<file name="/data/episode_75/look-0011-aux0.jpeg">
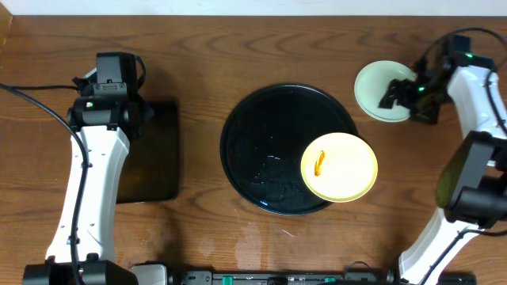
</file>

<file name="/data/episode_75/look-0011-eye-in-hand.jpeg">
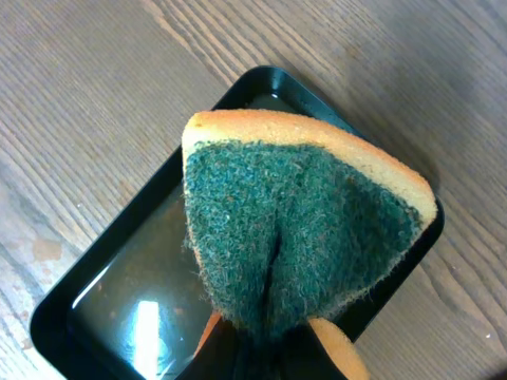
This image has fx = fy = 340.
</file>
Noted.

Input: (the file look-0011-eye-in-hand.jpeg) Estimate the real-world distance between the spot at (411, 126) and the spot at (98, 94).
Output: about 27.8 cm
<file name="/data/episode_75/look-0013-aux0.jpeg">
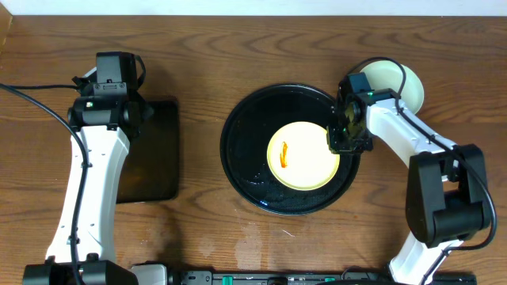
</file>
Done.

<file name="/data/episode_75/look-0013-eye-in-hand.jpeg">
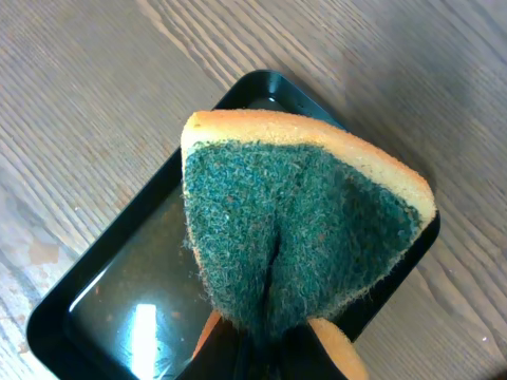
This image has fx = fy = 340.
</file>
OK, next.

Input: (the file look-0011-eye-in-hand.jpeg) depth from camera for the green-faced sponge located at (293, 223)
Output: about 7.4 cm
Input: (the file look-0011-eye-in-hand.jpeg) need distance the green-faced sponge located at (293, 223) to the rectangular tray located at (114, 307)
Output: about 26.0 cm
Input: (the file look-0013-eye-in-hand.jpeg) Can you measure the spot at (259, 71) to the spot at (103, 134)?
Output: about 14.9 cm
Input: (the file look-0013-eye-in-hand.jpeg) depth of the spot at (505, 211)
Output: about 28.5 cm
